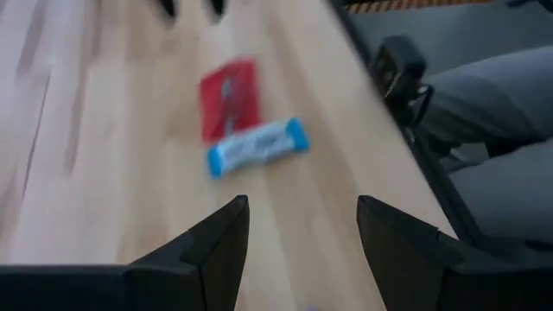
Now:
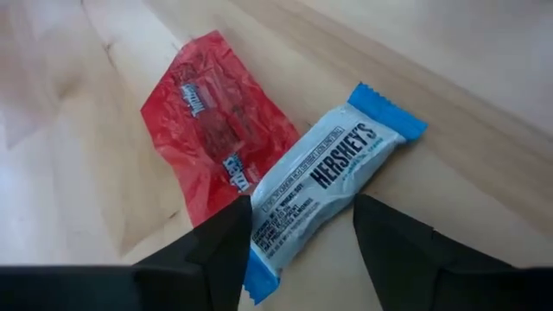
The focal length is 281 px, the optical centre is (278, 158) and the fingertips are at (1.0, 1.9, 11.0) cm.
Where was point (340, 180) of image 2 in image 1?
[263, 151]
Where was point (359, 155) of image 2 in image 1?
[275, 144]
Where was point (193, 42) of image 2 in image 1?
[238, 61]
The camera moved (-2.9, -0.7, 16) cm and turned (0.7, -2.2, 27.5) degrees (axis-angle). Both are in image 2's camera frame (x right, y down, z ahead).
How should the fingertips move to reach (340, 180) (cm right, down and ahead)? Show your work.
Same point in image 1: (263, 151)
Lens distortion: small
Corrected for the turn = (263, 151) rotated by (-0.7, 2.2, -27.5) degrees = (273, 159)
Shift in x = 273 - 340 = -67 px
Pixels from centre = 273 - 278 = -5 px
Depth = (focal length * move right - pixels from centre * move ahead) / shift = (281 * (-2.9) - (-5) * 16) / (-67) = (-814.9 - (-80)) / (-67) = -734.9 / (-67) = 11.0 cm
Right of the camera = (x - centre x) * depth / focal length = (340 - 278) * 11.0 / 281 = 2.4 cm
Down from the camera = (y - centre y) * depth / focal length = (180 - 158) * 11.0 / 281 = 0.9 cm
From the fingertips = (right, down, depth) - fingertips = (2.4, 0.9, 11.0) - (1.0, 1.9, 11.0) = (1.4, -1.0, 0.0) cm
Between the fingers? yes
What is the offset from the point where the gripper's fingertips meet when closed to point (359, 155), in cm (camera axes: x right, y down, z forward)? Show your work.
Same point in image 1: (275, 144)
Lens distortion: small
Corrected for the turn = (275, 144) rotated by (-0.7, 2.2, -27.5) degrees = (280, 148)
Shift in x = 280 - 359 = -79 px
Pixels from centre = 280 - 278 = 2 px
Depth = (focal length * move right - pixels from centre * move ahead) / shift = (281 * (-2.9) - 2 * 16) / (-79) = (-814.9 - 32) / (-79) = -846.9 / (-79) = 10.7 cm
Right of the camera = (x - centre x) * depth / focal length = (359 - 278) * 10.7 / 281 = 3.1 cm
Down from the camera = (y - centre y) * depth / focal length = (155 - 158) * 10.7 / 281 = -0.1 cm
From the fingertips = (right, down, depth) - fingertips = (3.1, -0.1, 10.7) - (1.0, 1.9, 11.0) = (2.1, -2.0, -0.3) cm
Between the fingers? no
